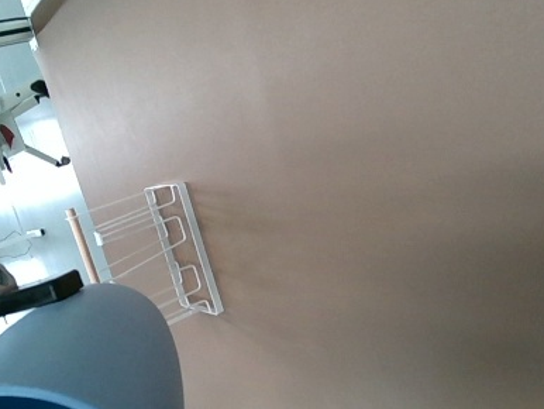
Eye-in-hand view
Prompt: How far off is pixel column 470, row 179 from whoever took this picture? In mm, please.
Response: 474 mm.

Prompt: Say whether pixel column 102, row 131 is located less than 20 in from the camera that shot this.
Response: No.

